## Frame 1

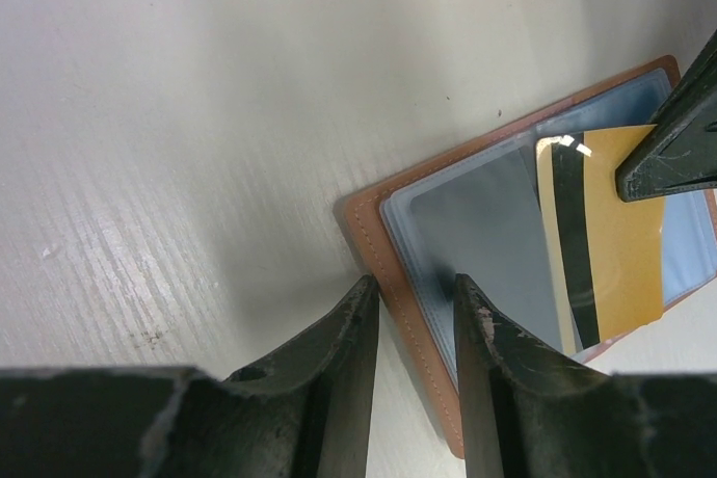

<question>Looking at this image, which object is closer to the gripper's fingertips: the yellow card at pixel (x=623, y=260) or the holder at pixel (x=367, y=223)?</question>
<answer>The holder.</answer>
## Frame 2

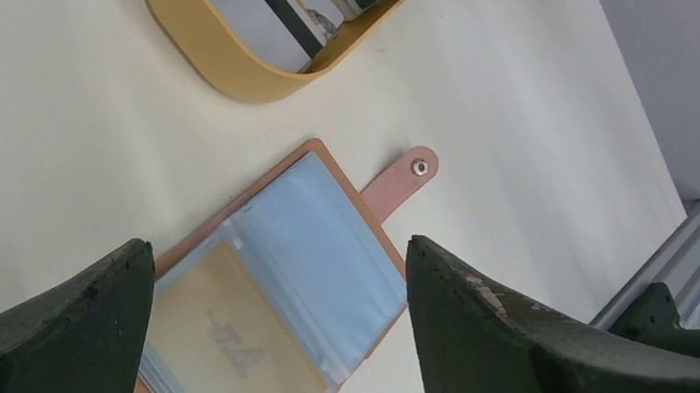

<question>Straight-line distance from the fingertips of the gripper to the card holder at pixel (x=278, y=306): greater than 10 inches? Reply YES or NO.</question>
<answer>NO.</answer>
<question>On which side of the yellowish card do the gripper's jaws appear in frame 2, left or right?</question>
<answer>Right.</answer>
